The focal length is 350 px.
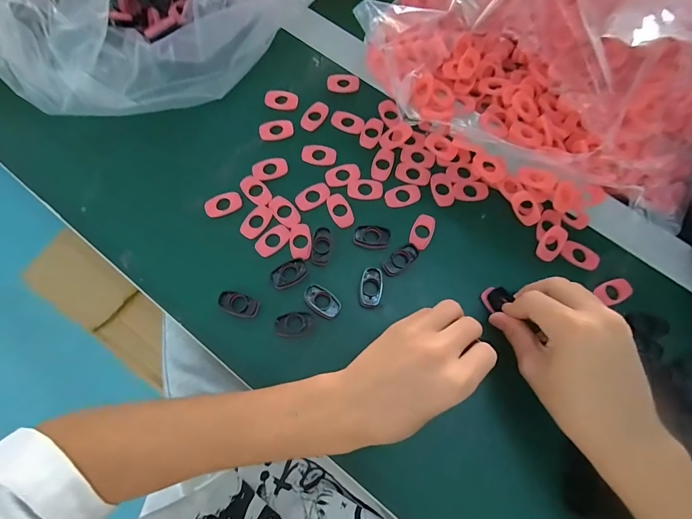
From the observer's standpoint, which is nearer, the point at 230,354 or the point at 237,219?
the point at 230,354

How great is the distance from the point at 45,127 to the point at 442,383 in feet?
1.437

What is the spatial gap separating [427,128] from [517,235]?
0.432 ft

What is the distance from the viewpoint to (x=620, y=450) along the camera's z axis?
0.204m

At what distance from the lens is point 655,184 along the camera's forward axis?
31.8 centimetres

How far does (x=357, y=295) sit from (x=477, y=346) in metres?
0.104

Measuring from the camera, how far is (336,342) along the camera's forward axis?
287 millimetres

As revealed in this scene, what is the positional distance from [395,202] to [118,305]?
2.005ft

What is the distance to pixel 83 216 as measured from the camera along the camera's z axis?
31.6cm

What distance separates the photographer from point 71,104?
0.917 feet

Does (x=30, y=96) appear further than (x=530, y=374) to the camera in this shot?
Yes

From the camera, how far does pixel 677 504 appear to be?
0.653ft

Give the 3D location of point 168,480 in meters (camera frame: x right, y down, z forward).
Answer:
(-0.118, 0.147, 0.230)

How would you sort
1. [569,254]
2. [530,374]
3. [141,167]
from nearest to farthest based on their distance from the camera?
[530,374] → [569,254] → [141,167]

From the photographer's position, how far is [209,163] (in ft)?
1.103

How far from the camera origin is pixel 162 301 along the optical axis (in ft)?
0.980

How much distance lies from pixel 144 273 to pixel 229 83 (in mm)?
203

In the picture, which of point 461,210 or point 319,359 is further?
point 461,210

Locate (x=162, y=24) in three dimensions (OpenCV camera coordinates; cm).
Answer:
(-17.6, -22.6, 33.3)

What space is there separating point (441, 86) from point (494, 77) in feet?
0.196

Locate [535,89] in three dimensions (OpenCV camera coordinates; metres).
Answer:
(0.191, -0.171, 0.349)

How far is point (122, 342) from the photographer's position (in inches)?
27.36

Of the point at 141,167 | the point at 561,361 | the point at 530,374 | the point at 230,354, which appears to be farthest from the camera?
the point at 141,167
